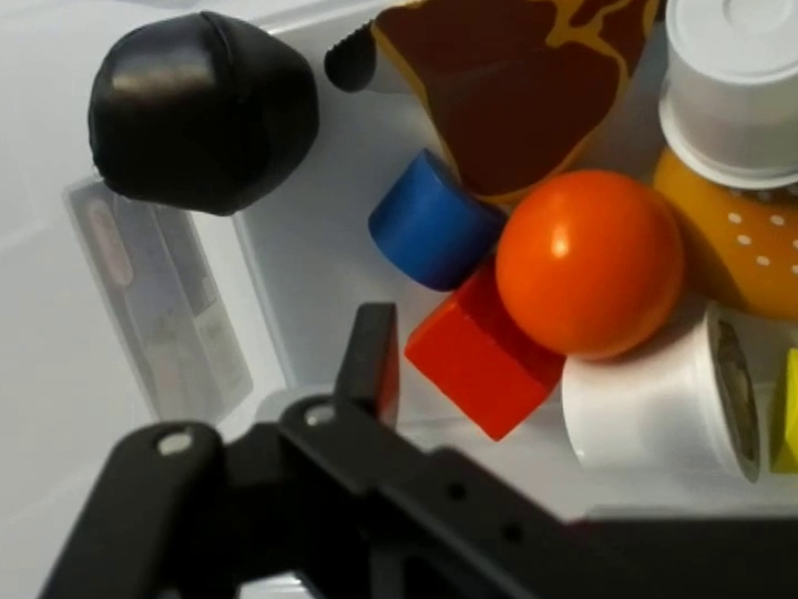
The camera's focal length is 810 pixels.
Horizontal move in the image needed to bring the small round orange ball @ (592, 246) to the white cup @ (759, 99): right.
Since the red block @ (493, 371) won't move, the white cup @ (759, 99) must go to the left in the image to meet it.
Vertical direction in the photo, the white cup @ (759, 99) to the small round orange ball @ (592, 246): down.
